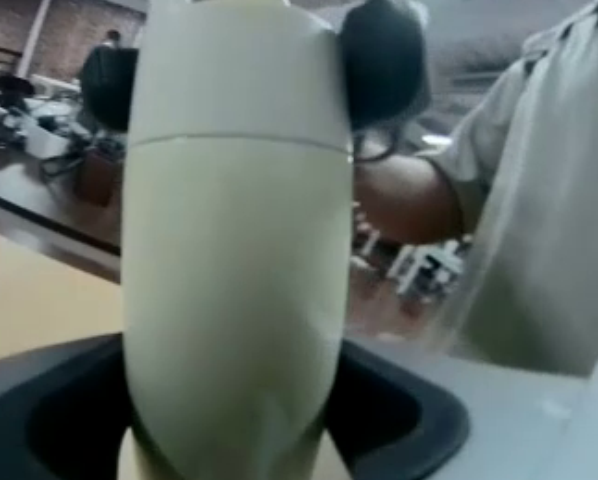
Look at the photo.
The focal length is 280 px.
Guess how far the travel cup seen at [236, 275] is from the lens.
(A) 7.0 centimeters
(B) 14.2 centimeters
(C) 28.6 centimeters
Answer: A
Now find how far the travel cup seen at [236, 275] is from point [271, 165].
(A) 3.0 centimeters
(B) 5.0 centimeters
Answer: A
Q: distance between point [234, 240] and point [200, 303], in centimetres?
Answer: 1.9 centimeters
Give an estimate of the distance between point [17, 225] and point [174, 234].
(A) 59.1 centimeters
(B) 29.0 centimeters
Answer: A
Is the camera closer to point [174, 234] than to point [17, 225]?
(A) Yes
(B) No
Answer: A
